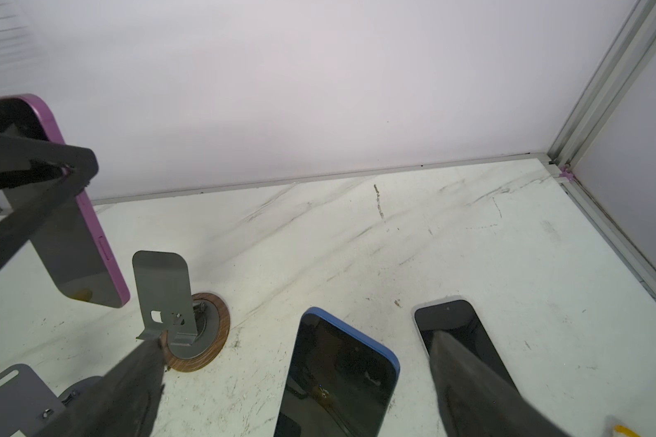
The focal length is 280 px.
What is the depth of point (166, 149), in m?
0.521
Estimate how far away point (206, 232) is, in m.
0.486
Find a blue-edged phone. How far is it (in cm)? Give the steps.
Location: (343, 372)
Edge pixels: (287, 374), (390, 399)
Apparent size = √((390 - 287)² + (399 - 374)²) = 106 px
Actual size ≈ 7.7 cm
Depth = focal length · actual size / apparent size = 280 · 7.7 / 106 = 20.3 cm
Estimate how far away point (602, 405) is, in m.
0.269
